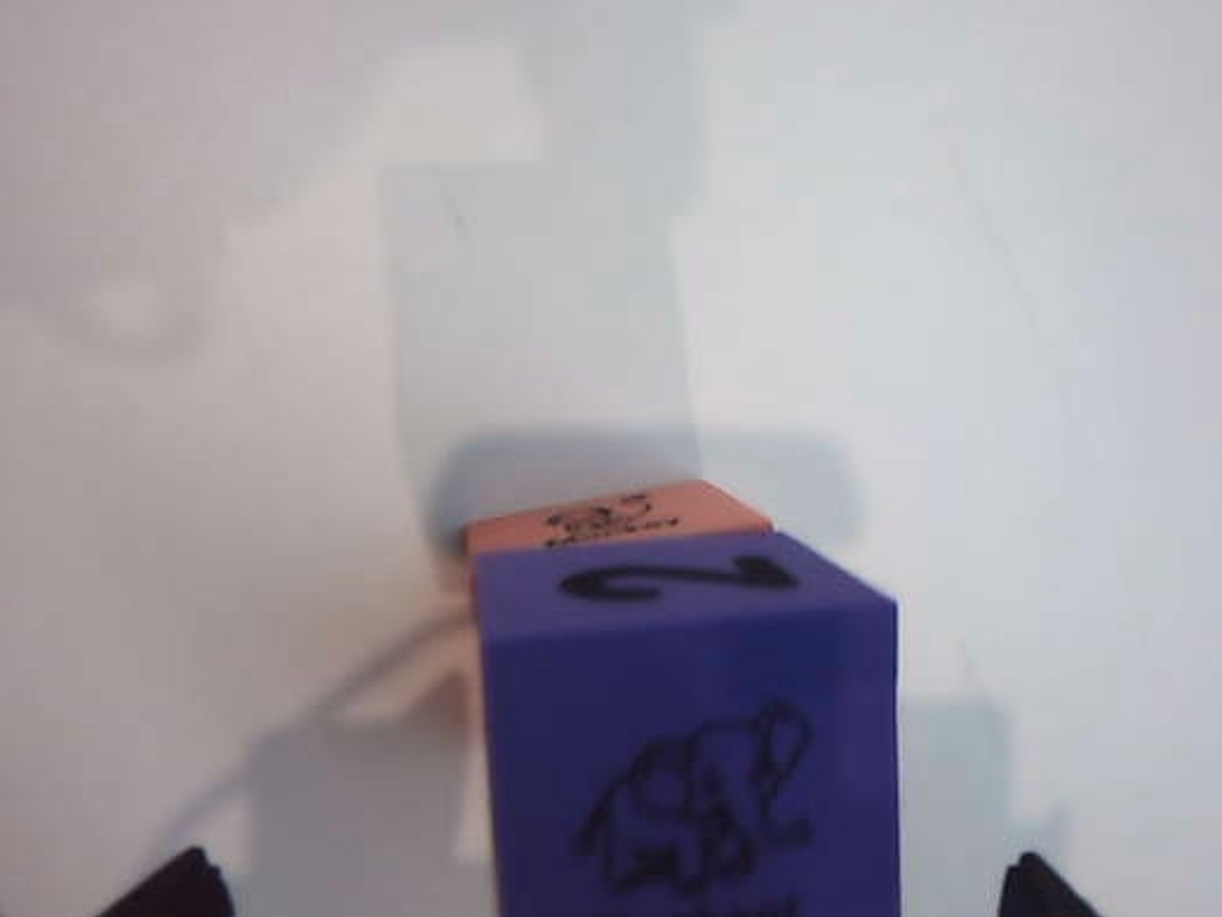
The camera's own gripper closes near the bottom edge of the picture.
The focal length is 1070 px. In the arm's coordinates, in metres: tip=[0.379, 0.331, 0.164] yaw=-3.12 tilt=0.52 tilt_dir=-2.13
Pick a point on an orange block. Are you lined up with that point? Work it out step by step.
Orange block: at (616, 523)
Spot straight below the gripper: (570, 776)
Offset right in the image ≈ 0.018 m
Offset up in the image ≈ 0.018 m
Image right, in the arm's axes = (cos(yaw), sin(yaw)) = (cos(-3.12), sin(-3.12)) = (-1.000, -0.022)
Image up, in the arm's axes = (-sin(yaw), cos(yaw)) = (0.022, -1.000)
Move = offset right × image right + offset up × image up = 0.018 × (-1.000, -0.022) + 0.018 × (0.022, -1.000) = (-0.018, -0.018) m
Target = tip + move = (0.379, 0.331) + (-0.018, -0.018) = (0.361, 0.313) m
Length of the move = √((-0.018)² + (-0.018)²) = 0.025 m
Lined up (within 0.02 m)? 0.025 ≥ 0.02, so no
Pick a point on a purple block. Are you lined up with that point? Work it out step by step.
Purple block: at (692, 777)
Spot straight below the gripper: (570, 776)
Offset right in the image ≈ 0.014 m
Offset up in the image ≈ -0.001 m
Image right, in the arm's axes = (cos(yaw), sin(yaw)) = (cos(-3.12), sin(-3.12)) = (-1.000, -0.022)
Image up, in the arm's axes = (-sin(yaw), cos(yaw)) = (0.022, -1.000)
Move = offset right × image right + offset up × image up = 0.014 × (-1.000, -0.022) + (-0.001) × (0.022, -1.000) = (-0.014, 0.001) m
Target = tip + move = (0.379, 0.331) + (-0.014, 0.001) = (0.365, 0.332) m
Length of the move = √((-0.014)² + 0.001²) = 0.014 m
Lined up (within 0.02 m)? 0.014 < 0.02, so yes
